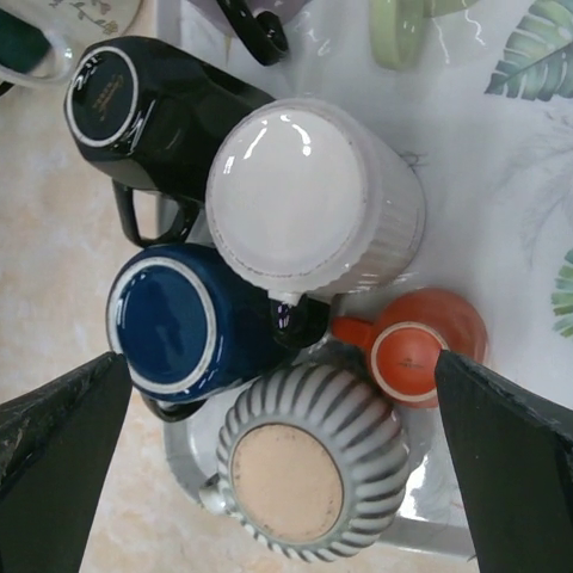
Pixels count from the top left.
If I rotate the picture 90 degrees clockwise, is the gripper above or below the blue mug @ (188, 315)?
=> Below
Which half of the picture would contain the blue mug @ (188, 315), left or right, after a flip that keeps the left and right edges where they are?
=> Left
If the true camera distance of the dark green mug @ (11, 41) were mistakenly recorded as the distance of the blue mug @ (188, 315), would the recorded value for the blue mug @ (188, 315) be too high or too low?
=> Too high
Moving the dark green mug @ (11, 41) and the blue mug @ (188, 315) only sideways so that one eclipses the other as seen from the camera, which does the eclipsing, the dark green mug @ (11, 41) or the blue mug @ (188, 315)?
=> The blue mug
